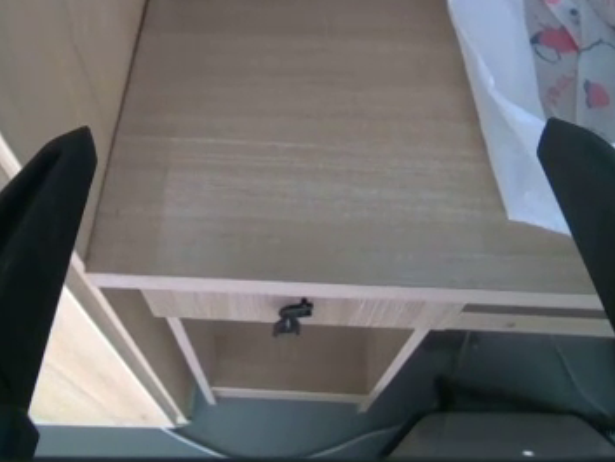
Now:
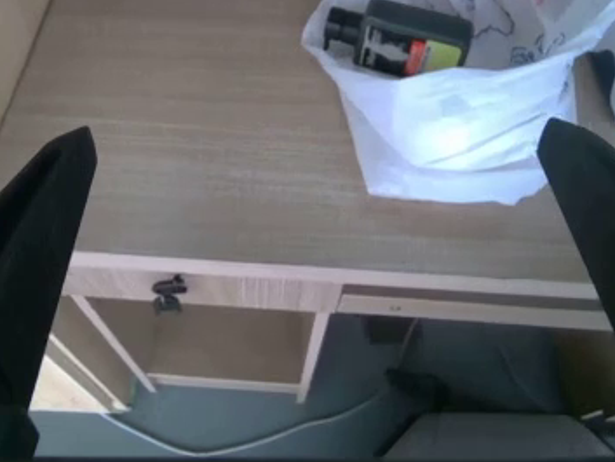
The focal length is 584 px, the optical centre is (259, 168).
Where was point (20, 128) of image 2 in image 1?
[132, 149]
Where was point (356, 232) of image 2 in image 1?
[492, 253]
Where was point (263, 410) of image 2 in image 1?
[325, 420]
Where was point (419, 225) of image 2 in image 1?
[554, 245]
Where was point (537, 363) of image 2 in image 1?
[597, 367]
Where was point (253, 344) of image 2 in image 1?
[315, 354]
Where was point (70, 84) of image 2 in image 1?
[177, 103]
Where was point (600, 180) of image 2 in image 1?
on the gripper
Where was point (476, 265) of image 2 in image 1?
out of view
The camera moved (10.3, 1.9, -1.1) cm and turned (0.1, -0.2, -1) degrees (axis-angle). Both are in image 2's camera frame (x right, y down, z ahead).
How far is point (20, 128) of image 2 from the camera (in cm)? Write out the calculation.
In image 1: (132, 149)
Lens distortion: small
With the camera's turn undone = (132, 149) rotated by (-0.1, 0.2, 1) degrees = (134, 148)
Parallax in x = 134 − 20 = 114 px
Pixels from centre = 134 − 259 = -125 px
Depth = (focal length × move right − pixels from centre × move ahead) ÷ parallax = (584 × 10.3 − (-125) × (-1.1)) ÷ 114 = (6015.2 − 137.5) ÷ 114 = 5877.7 ÷ 114 = 51.6 cm
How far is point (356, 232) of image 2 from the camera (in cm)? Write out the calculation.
In image 1: (492, 253)
Lens distortion: small
With the camera's turn undone = (492, 253) rotated by (-0.1, 0.2, 1) degrees = (493, 258)
Parallax in x = 493 − 356 = 137 px
Pixels from centre = 493 − 259 = 234 px
Depth = (focal length × move right − pixels from centre × move ahead) ÷ parallax = (584 × 10.3 − 234 × (-1.1)) ÷ 137 = (6015.2 − (-257.4)) ÷ 137 = 6272.6 ÷ 137 = 45.8 cm
